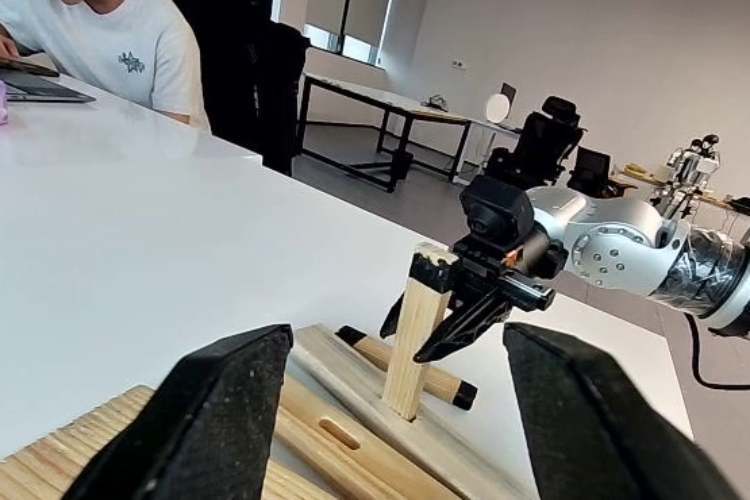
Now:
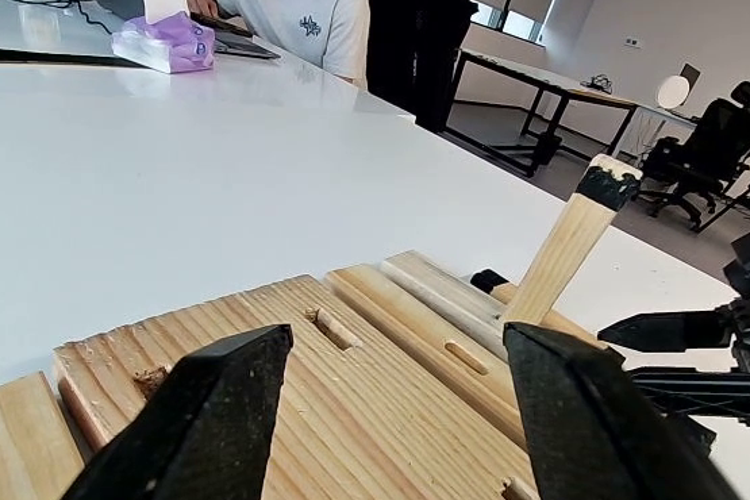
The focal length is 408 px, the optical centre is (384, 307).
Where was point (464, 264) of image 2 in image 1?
[325, 319]
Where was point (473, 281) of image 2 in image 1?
[334, 340]
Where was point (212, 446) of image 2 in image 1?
on the gripper
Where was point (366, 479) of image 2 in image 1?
out of view
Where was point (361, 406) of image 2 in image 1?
out of view
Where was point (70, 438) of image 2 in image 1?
out of view
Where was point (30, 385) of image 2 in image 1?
out of view
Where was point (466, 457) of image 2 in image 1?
out of view
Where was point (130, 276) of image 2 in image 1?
out of view
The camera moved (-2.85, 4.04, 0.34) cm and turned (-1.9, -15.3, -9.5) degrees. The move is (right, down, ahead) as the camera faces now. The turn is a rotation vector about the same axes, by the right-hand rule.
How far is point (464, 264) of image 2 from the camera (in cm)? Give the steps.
In image 1: (325, 319)
Lens distortion: small
Corrected for the turn = (325, 319) rotated by (1.9, 15.3, 9.5) degrees = (434, 305)
Parallax in y = 305 - 264 = 41 px
Pixels from centre = 305 - 307 = -2 px
Depth = (focal length · move down - pixels from centre · move ahead) / parallax = (408 · 4.04 - (-2) · 0.34) / 41 = (1648.32 - (-0.68)) / 41 = 1649 / 41 = 40.2 cm
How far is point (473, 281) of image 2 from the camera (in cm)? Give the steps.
In image 1: (334, 340)
Lens distortion: small
Corrected for the turn = (334, 340) rotated by (1.9, 15.3, 9.5) degrees = (439, 327)
Parallax in y = 327 - 281 = 46 px
Pixels from centre = 327 - 307 = 20 px
Depth = (focal length · move down - pixels from centre · move ahead) / parallax = (408 · 4.04 - 20 · 0.34) / 46 = (1648.32 - 6.8) / 46 = 1641.52 / 46 = 35.7 cm
